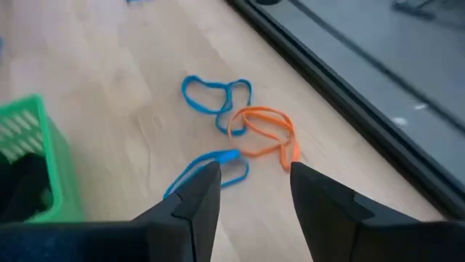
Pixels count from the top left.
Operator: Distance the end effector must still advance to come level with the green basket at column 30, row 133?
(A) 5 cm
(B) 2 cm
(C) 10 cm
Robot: (C) 10 cm
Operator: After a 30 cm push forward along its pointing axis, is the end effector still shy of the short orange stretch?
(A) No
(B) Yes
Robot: (A) No
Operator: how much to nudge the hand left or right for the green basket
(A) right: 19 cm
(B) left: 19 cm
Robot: (B) left: 19 cm
